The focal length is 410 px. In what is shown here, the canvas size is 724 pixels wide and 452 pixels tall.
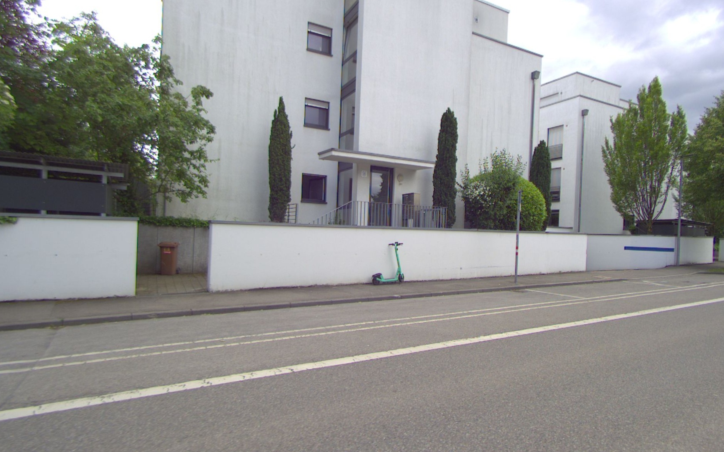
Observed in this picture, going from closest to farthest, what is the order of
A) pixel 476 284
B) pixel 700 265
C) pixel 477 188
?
pixel 476 284
pixel 477 188
pixel 700 265

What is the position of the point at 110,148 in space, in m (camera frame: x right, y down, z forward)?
(-7.10, -2.10, 11.51)

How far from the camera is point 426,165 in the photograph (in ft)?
49.5

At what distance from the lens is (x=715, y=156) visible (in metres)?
22.3

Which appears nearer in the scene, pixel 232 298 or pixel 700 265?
pixel 232 298

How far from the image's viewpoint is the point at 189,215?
14.2 metres

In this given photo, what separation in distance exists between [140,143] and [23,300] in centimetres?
537

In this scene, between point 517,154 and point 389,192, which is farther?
point 517,154

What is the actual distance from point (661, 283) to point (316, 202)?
42.8ft

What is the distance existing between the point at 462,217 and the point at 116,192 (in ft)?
46.9

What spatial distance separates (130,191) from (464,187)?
11.4 meters

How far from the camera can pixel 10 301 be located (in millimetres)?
7573

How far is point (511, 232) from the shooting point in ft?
50.2

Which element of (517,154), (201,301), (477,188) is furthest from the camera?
(517,154)

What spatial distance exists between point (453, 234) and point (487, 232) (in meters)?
1.73

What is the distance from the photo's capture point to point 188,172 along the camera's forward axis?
14.2m

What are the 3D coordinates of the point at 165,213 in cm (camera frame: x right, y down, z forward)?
(-669, -40, 1383)

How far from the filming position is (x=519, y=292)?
11.4 metres

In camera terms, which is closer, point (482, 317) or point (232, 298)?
point (482, 317)

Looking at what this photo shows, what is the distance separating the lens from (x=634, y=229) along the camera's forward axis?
2600 cm

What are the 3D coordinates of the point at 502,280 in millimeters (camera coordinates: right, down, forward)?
(4581, 1712, 13217)

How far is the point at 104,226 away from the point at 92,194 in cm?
73

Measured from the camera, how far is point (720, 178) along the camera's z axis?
73.1ft
